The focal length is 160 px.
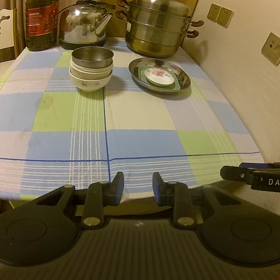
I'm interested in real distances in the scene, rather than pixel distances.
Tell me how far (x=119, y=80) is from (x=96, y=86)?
11.6 cm

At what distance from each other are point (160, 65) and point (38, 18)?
0.554m

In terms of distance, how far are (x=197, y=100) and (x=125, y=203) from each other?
0.402 m

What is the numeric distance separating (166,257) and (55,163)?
299 mm

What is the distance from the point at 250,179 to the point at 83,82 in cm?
39.3

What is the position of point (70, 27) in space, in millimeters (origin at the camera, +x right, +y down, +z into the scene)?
(-293, -467, 501)

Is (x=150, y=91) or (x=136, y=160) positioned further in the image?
(x=150, y=91)

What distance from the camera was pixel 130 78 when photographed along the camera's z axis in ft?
1.655

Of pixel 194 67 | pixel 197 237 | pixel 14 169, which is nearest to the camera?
pixel 197 237

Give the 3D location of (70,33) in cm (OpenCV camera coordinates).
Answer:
(-29.4, -44.7, 51.9)

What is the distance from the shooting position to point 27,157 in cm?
27.2

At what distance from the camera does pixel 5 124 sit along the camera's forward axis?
298mm

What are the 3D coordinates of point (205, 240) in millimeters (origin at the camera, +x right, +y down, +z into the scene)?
(24, 38, 48)

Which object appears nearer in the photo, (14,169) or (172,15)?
(14,169)

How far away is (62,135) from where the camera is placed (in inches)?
12.89

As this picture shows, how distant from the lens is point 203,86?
0.584 m

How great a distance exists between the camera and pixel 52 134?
1.051 feet

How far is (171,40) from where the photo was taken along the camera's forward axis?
1.887 ft

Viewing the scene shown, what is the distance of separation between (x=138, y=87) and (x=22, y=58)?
533 millimetres

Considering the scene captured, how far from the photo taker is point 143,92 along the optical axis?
0.473 m

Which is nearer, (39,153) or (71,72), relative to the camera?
(39,153)

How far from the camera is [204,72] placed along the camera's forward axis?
673 millimetres

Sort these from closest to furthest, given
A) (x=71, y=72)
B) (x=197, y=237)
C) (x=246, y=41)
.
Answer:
(x=197, y=237) → (x=71, y=72) → (x=246, y=41)
